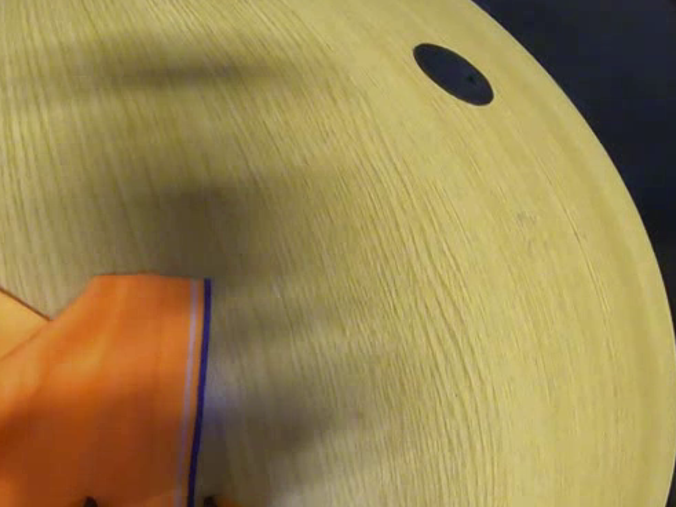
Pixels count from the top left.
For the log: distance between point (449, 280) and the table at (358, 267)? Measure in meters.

0.042 meters.

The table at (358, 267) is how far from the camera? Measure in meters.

0.159 meters.

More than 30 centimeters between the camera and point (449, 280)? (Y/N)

N.

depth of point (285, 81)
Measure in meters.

0.186 meters.

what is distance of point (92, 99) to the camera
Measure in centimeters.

14.7 centimeters.

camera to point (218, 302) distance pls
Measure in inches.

5.4 inches.

